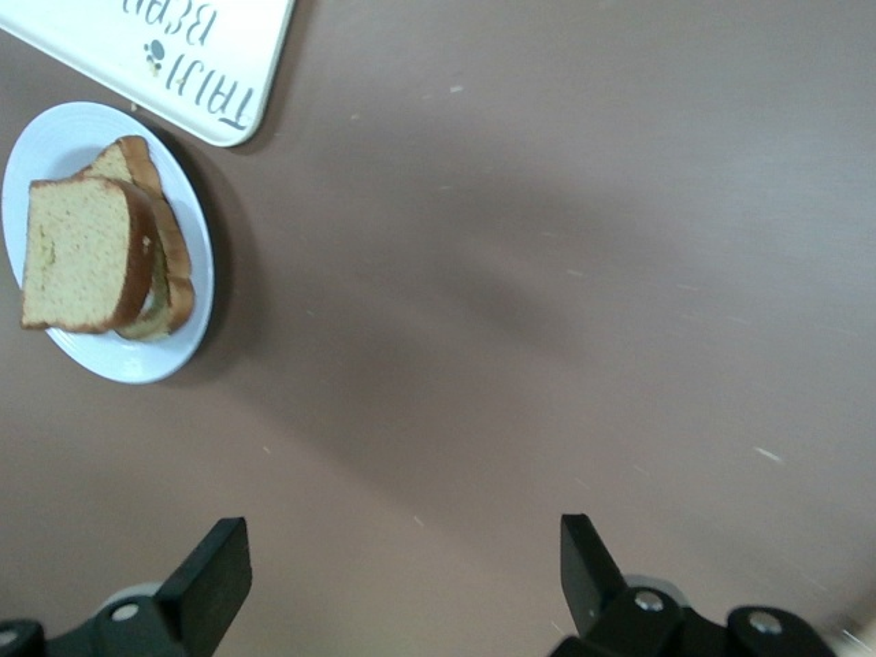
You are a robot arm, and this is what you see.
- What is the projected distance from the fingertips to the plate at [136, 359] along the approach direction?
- Approximately 275 mm.
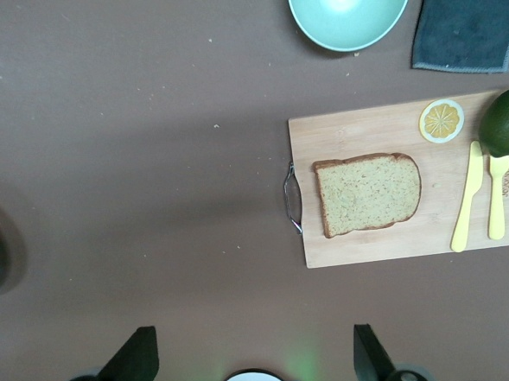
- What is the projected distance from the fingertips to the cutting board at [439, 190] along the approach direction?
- Approximately 333 mm.
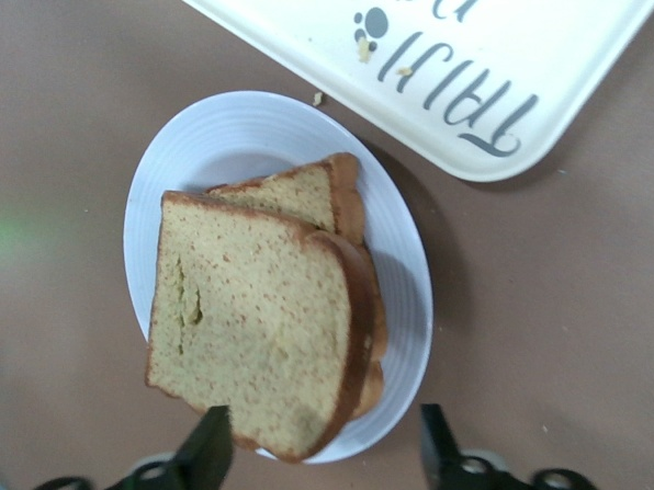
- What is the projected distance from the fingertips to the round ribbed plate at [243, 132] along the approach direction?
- Approximately 80 mm.
